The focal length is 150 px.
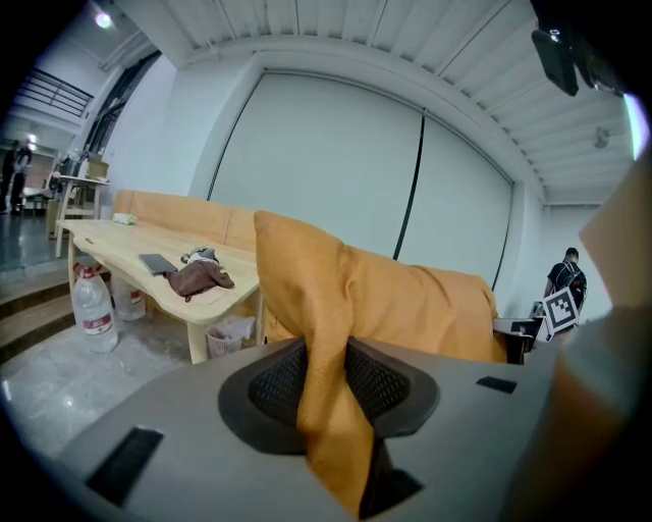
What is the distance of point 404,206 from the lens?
4.030 ft

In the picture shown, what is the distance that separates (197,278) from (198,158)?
4.050ft

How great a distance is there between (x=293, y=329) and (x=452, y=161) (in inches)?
80.83

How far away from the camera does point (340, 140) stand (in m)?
1.118

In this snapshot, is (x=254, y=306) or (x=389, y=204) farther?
(x=389, y=204)

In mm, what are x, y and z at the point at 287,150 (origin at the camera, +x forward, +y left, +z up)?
(1114, 303, 933)

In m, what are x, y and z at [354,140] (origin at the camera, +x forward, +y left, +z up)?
(1.121, -0.259, 1.050)

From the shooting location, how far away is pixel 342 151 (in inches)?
44.68

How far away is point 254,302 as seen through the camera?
3.104 feet

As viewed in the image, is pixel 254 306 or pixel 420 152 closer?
pixel 254 306

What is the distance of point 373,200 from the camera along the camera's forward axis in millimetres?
1211

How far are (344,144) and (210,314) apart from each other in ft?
4.800

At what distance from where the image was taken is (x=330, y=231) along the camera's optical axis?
123.6 centimetres

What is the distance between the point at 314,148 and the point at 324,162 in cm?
15.9

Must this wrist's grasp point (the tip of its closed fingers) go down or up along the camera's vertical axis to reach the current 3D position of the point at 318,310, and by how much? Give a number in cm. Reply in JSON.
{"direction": "up", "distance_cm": 2.2}

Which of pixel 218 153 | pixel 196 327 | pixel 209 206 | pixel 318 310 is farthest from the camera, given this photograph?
pixel 218 153

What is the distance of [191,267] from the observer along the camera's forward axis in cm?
31.6

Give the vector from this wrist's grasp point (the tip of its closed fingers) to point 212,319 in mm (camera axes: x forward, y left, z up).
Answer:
(128, 212, -53)

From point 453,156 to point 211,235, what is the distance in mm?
2364

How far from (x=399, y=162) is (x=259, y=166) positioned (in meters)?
1.226

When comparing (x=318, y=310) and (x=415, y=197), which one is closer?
(x=318, y=310)

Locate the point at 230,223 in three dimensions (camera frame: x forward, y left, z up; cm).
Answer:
(94.0, 63.1, 25.7)

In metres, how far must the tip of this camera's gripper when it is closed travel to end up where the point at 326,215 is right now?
1.184

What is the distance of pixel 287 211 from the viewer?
47.06 inches

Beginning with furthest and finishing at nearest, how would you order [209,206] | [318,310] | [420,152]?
[420,152] > [209,206] > [318,310]

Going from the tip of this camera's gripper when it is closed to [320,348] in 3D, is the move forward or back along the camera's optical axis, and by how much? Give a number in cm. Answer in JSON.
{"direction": "back", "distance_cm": 1.8}

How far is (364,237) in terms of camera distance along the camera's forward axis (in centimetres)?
125.4
